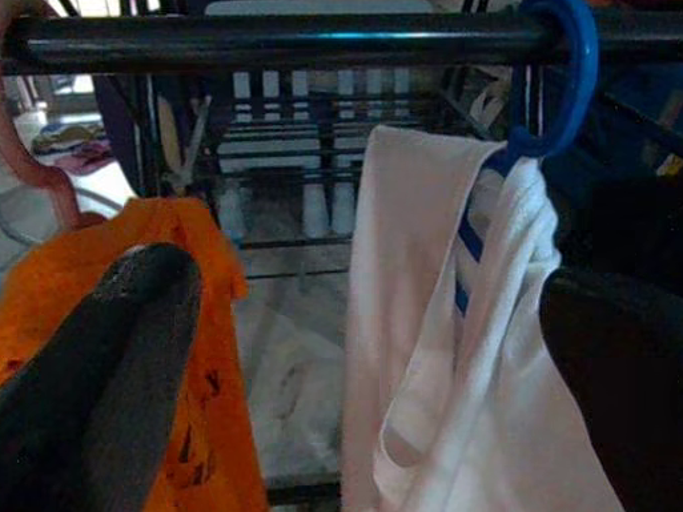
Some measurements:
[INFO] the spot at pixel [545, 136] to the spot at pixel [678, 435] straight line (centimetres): 16.9
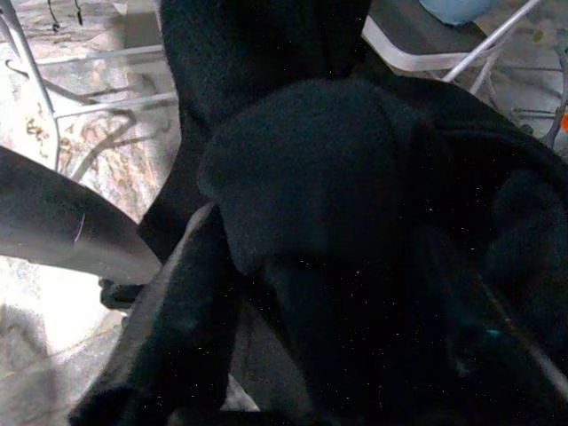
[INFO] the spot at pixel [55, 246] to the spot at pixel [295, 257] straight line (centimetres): 36.8
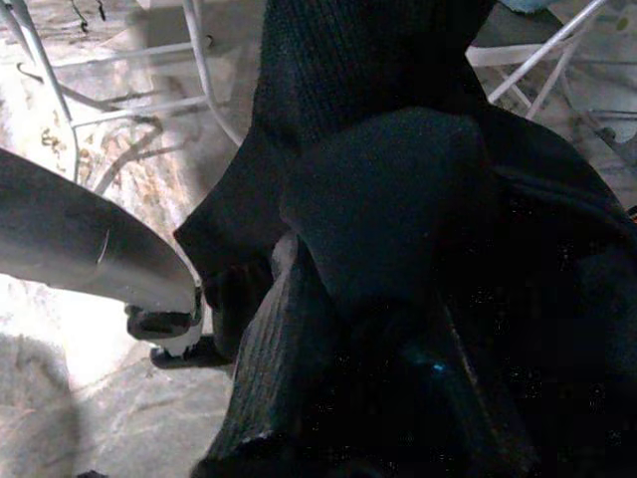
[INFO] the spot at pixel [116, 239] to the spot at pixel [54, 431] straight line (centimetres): 61.9
